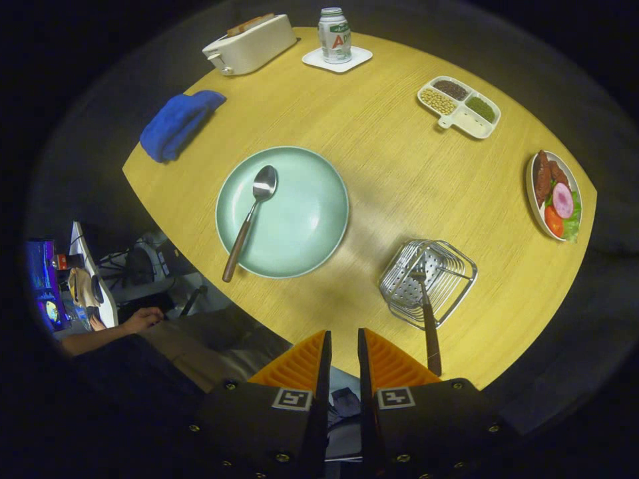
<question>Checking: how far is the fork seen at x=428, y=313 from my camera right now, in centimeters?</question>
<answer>Looks like 19.9 cm.</answer>
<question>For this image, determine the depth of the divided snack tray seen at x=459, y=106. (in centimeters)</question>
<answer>Close to 26.0 cm.</answer>
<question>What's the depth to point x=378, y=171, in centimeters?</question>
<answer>Roughly 30.2 cm from the viewpoint.</answer>
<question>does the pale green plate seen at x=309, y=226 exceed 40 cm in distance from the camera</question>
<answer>No</answer>
